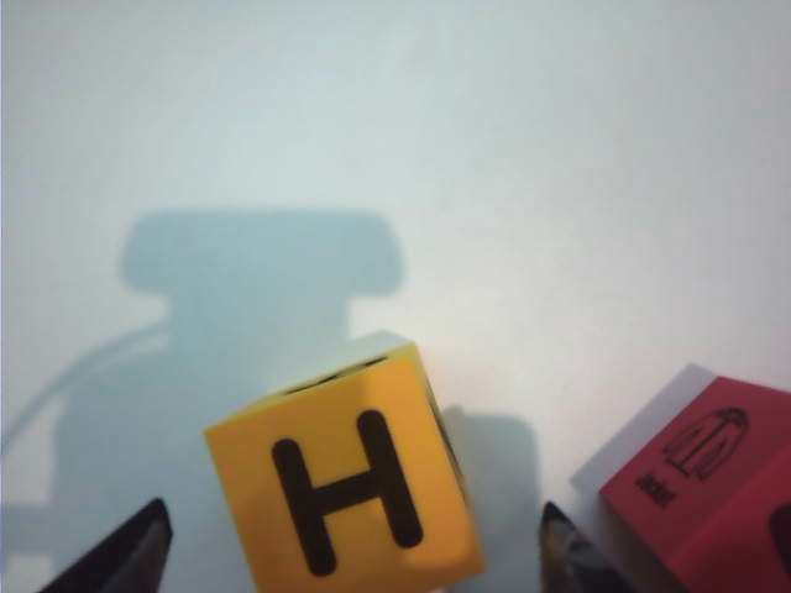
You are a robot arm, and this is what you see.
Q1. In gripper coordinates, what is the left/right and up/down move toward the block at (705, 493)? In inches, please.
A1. 3.1 to the right and 0.9 down

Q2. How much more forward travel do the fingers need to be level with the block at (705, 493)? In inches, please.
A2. 1.1

